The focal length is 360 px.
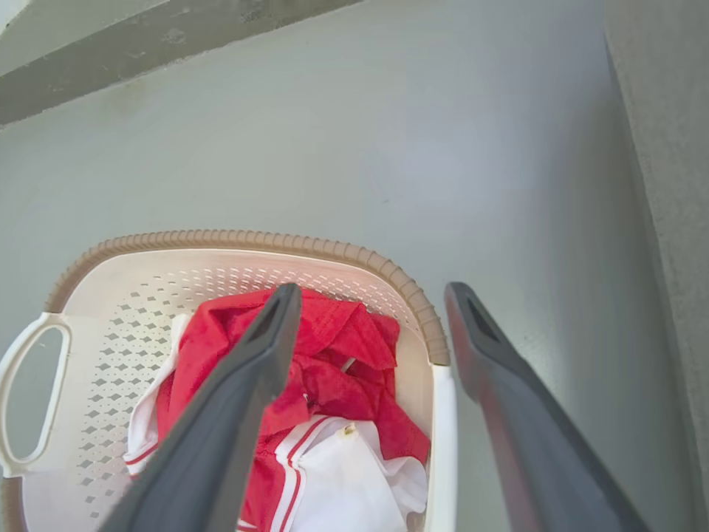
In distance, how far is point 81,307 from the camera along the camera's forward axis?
24.6 centimetres

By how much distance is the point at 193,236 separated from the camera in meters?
0.21

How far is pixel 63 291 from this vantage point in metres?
0.24

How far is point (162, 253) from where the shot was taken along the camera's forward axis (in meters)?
0.23

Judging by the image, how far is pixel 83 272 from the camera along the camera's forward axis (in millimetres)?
237

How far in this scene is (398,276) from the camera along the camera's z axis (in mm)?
178
